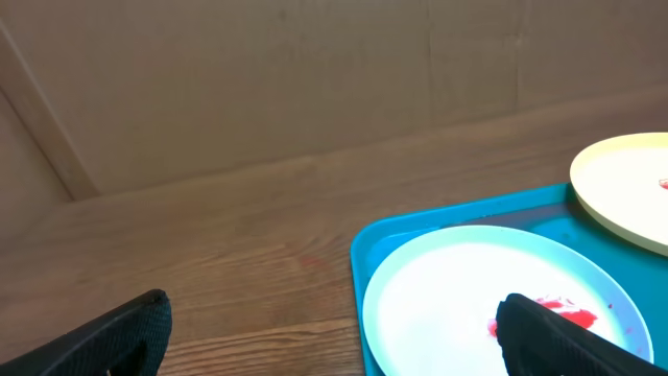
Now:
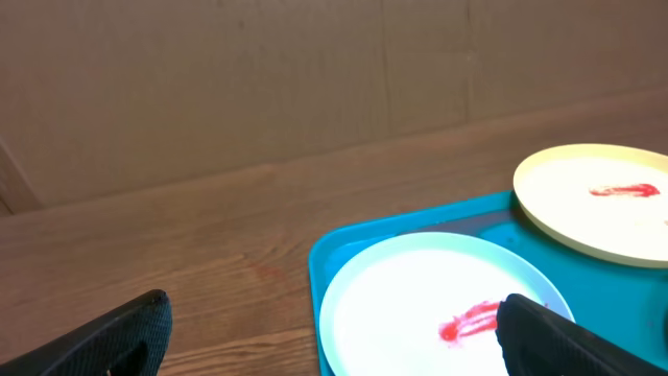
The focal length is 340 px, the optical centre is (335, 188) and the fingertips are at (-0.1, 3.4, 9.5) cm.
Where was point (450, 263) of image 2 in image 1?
[499, 258]
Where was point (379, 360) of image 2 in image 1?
[425, 355]
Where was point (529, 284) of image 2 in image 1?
[590, 283]
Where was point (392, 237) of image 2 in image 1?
[437, 230]
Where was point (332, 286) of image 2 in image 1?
[374, 278]
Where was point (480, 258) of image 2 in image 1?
[533, 254]
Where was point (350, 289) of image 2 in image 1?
[393, 283]
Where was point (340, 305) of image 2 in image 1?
[384, 298]
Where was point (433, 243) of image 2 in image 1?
[481, 237]
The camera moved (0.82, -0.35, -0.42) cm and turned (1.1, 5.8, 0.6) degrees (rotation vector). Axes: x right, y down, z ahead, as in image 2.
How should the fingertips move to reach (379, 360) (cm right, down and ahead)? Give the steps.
In image 1: (425, 355)
Lens distortion: small
With the camera's turn undone = (425, 355) rotated by (-1.1, -5.8, -0.6) degrees = (391, 359)
Shift in x = 391 - 379 = 12 px
Pixels from centre = 391 - 335 = 56 px
Depth = (focal length * move right - pixels from centre * move ahead) / shift = (340 * 0.82 - 56 * (-0.42)) / 12 = (278.8 - (-23.52)) / 12 = 302.32 / 12 = 25.2 cm
Right of the camera = (x - centre x) * depth / focal length = (379 - 335) * 25.2 / 340 = 3.3 cm
Down from the camera = (y - centre y) * depth / focal length = (360 - 188) * 25.2 / 340 = 12.7 cm
Offset = (right, down, depth) - fingertips = (3.3, 12.7, 25.2) - (-0.1, 3.4, 9.5) = (3.4, 9.3, 15.7) cm
Is that point where the fingertips would close? no
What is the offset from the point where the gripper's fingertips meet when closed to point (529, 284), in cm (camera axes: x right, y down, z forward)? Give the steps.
In image 1: (590, 283)
Lens distortion: small
With the camera's turn undone = (590, 283) rotated by (-1.1, -5.8, -0.6) degrees = (542, 281)
Shift in x = 542 - 529 = 13 px
Pixels from centre = 542 - 335 = 207 px
Depth = (focal length * move right - pixels from centre * move ahead) / shift = (340 * 0.82 - 207 * (-0.42)) / 13 = (278.8 - (-86.94)) / 13 = 365.74 / 13 = 28.1 cm
Right of the camera: about 16.2 cm
Down from the camera: about 8.0 cm
Offset = (right, down, depth) - fingertips = (16.2, 8.0, 28.1) - (-0.1, 3.4, 9.5) = (16.3, 4.6, 18.6) cm
Is that point where the fingertips would close? no
